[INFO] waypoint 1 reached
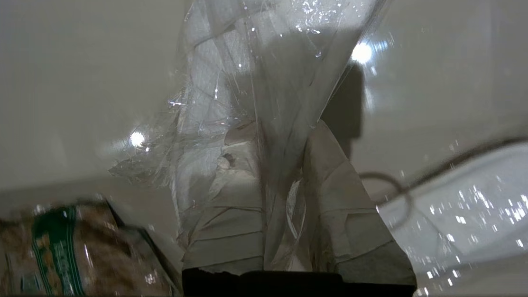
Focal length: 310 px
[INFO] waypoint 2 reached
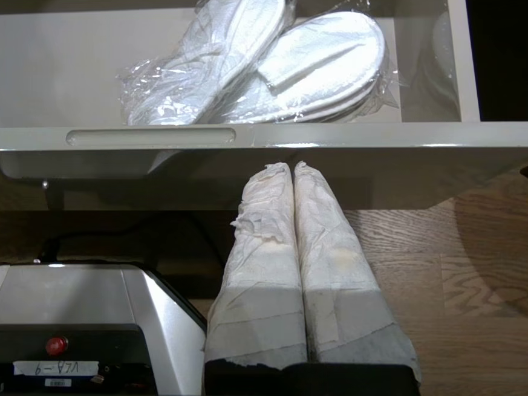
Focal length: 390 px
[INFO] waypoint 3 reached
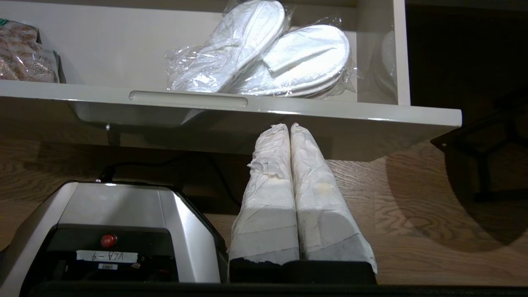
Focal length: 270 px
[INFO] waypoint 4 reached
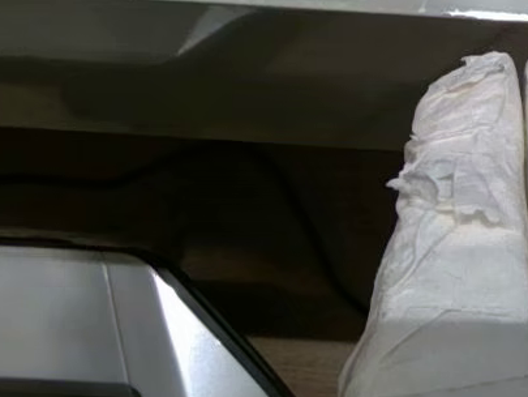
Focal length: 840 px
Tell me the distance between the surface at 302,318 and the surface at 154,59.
53.8 centimetres

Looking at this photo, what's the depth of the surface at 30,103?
43.3 centimetres

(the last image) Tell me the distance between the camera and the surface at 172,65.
34.7 centimetres

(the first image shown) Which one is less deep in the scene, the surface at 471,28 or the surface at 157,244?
The surface at 471,28

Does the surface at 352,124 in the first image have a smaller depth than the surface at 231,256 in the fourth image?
Yes

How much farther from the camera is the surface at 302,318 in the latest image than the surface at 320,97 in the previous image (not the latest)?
36.3 centimetres

